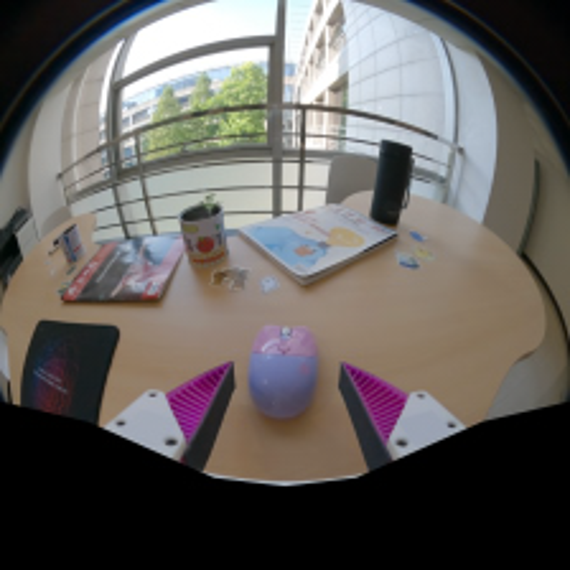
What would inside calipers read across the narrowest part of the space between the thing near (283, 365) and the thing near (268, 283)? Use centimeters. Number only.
9.7
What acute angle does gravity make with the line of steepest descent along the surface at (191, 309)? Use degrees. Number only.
90
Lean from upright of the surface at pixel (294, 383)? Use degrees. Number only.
64
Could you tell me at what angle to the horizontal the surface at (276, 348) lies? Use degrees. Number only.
10
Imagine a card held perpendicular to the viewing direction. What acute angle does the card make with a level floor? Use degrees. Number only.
49
